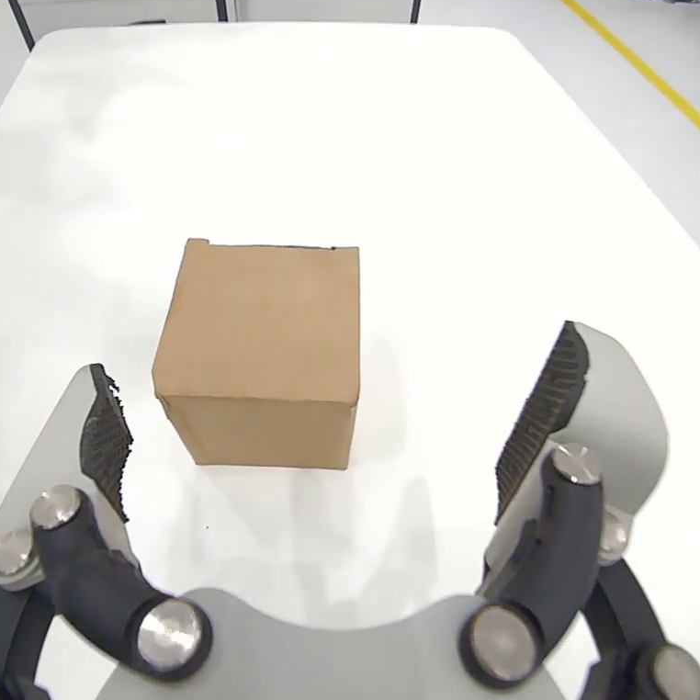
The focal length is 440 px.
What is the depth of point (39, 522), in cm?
7.3
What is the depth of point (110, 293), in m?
0.293
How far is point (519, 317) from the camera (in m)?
0.299
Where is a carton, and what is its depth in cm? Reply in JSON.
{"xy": [263, 350], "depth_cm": 17.7}
